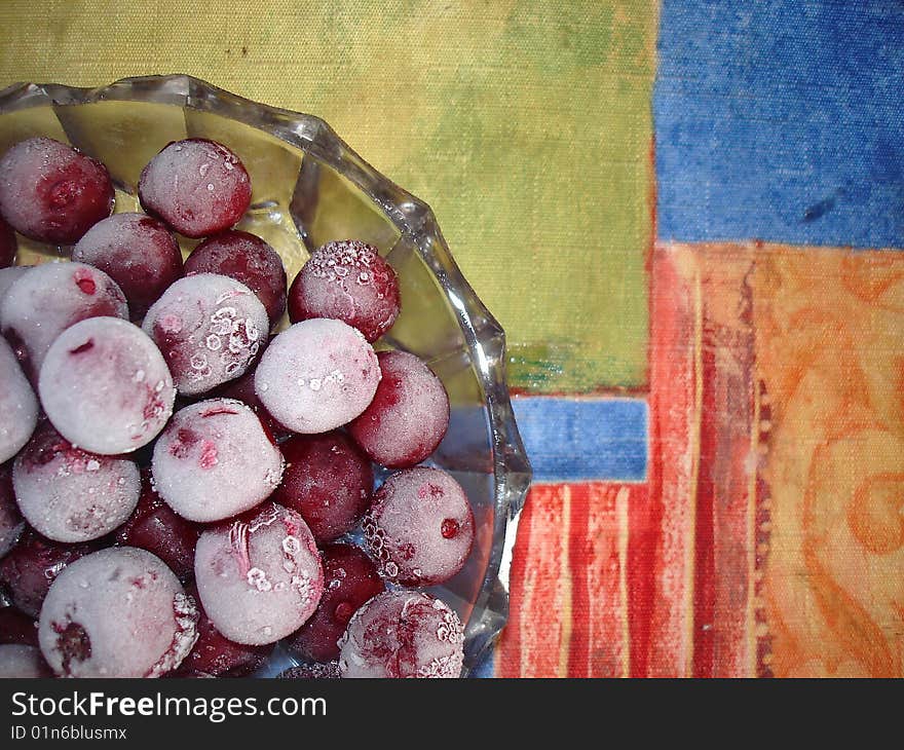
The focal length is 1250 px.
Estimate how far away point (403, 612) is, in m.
0.174
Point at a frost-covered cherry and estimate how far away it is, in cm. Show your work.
Location: (116, 616)
Edges: (38, 625), (196, 608)
Size in pixels = sqrt((196 - 38)^2 + (625 - 608)^2) = 159 px
Physical size ≈ 2.1 cm
Distance from the camera = focal length * physical size / size in pixels = 1250 * 2.1 / 159 = 16.5 cm
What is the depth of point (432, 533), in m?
0.178
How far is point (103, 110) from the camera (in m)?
0.190
